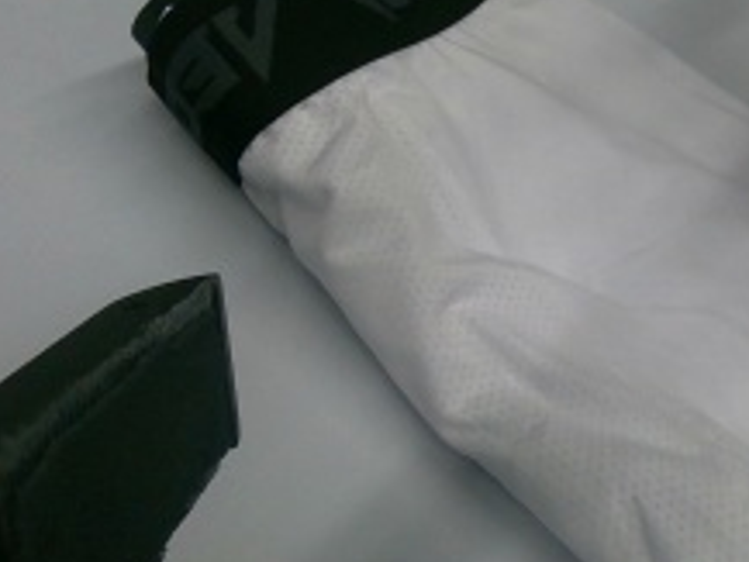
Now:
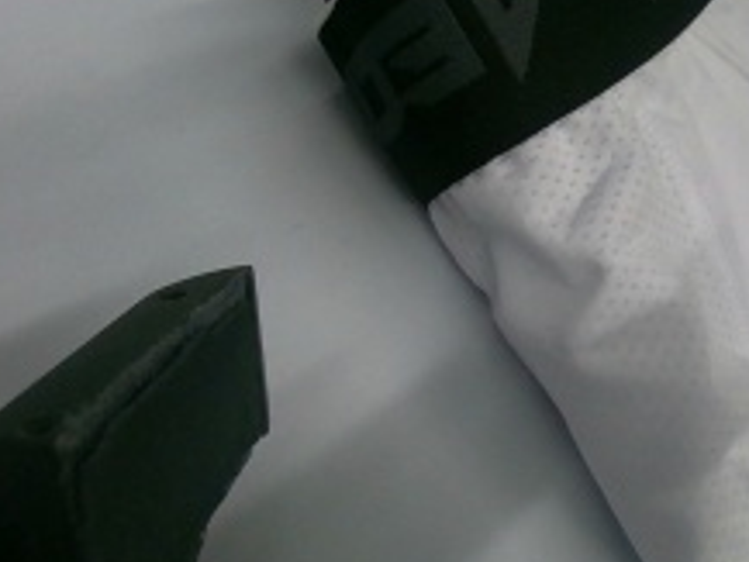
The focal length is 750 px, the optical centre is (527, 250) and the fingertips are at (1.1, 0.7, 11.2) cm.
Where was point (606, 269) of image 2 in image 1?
[332, 190]
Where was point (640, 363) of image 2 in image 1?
[371, 251]
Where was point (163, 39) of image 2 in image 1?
[47, 110]
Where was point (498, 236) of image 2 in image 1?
[278, 191]
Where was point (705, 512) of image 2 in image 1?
[428, 343]
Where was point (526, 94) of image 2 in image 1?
[272, 90]
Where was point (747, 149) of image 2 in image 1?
[498, 115]
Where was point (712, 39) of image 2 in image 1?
[466, 40]
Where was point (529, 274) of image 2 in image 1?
[295, 210]
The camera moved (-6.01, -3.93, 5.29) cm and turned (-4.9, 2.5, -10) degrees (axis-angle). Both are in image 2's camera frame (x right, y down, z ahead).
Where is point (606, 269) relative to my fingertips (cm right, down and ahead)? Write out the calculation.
Match in image 1: (332, 190)
Lens distortion: small
Corrected for the turn = (332, 190) rotated by (4.9, -2.5, 10) degrees = (314, 87)
Parallax in x = 314 − 606 = -292 px
Pixels from centre = 314 − 527 = -213 px
Depth = (focal length × move right − pixels from centre × move ahead) / parallax = (750 × (-6.01) − (-213) × 5.29) / (-292) = (-4507.5 − (-1126.77)) / (-292) = -3380.73 / (-292) = 11.6 cm
Right of the camera = (x − centre x) × depth / focal length = (606 − 527) × 11.6 / 750 = 1.2 cm
Down from the camera = (y − centre y) × depth / focal length = (269 − 250) × 11.6 / 750 = 0.3 cm
From the fingertips = (right, down, depth) − fingertips = (1.2, 0.3, 11.6) − (1.1, 0.7, 11.2) = (0.1, -0.4, 0.4) cm
Would the fingertips close on that exact spot? yes
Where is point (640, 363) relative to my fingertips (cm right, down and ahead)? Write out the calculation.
Match in image 1: (371, 251)
Lens distortion: small
Corrected for the turn = (371, 251) rotated by (4.9, -2.5, 10) degrees = (344, 156)
Parallax in x = 344 − 640 = -296 px
Pixels from centre = 344 − 527 = -183 px
Depth = (focal length × move right − pixels from centre × move ahead) / parallax = (750 × (-6.01) − (-183) × 5.29) / (-296) = (-4507.5 − (-968.07)) / (-296) = -3539.43 / (-296) = 12.0 cm
Right of the camera = (x − centre x) × depth / focal length = (640 − 527) × 12.0 / 750 = 1.8 cm
Down from the camera = (y − centre y) × depth / focal length = (363 − 250) × 12.0 / 750 = 1.8 cm
From the fingertips = (right, down, depth) − fingertips = (1.8, 1.8, 12.0) − (1.1, 0.7, 11.2) = (0.7, 1.1, 0.8) cm
Would the fingertips close on that exact spot? maybe
